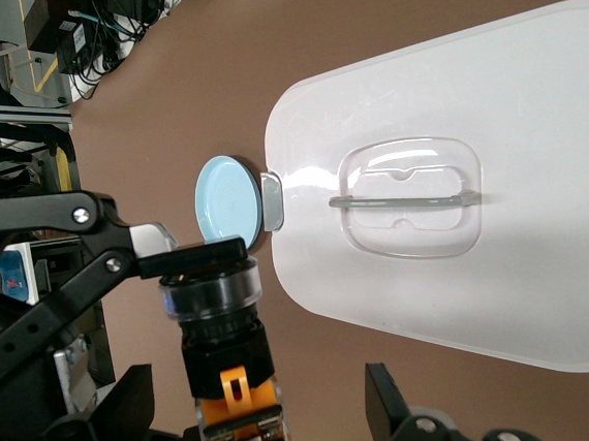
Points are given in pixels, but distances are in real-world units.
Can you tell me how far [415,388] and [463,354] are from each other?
0.087 m

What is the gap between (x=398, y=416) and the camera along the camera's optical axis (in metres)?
0.114

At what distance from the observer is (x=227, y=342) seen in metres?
0.129

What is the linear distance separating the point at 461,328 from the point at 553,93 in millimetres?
176

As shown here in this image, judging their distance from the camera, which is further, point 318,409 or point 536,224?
point 318,409

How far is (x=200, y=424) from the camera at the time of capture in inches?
5.03

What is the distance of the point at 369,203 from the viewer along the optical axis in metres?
0.348

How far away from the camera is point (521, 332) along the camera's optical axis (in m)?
0.280

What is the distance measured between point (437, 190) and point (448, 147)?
0.033 meters

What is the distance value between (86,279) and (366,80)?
287 mm

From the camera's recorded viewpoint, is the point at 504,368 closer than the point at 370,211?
No

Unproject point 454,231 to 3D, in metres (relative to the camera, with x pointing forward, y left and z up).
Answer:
(0.304, -0.120, -0.009)

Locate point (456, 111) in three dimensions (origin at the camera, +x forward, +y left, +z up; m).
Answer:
(0.293, -0.117, 0.079)

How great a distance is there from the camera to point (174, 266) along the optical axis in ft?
0.427

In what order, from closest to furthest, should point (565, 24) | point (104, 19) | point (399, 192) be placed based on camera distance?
point (565, 24) < point (399, 192) < point (104, 19)

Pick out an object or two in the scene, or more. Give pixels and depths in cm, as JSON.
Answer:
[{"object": "orange switch", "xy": [222, 367], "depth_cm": 12.6}]

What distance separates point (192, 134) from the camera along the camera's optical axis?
79.8 centimetres

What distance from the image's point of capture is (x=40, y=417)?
122 millimetres
